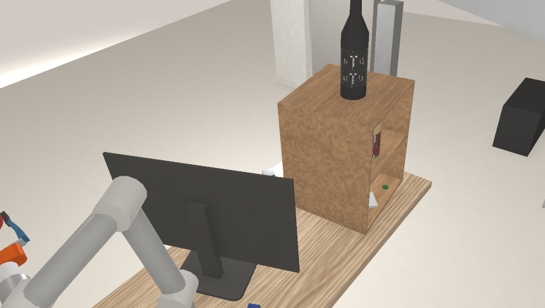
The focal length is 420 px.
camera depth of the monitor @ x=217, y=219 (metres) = 1.1
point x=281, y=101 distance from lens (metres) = 1.3
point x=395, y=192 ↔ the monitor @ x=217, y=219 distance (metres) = 0.7
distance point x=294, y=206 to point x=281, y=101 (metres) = 0.4
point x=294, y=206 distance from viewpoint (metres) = 1.0
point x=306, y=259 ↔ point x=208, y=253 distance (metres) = 0.3
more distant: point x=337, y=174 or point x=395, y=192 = point x=395, y=192
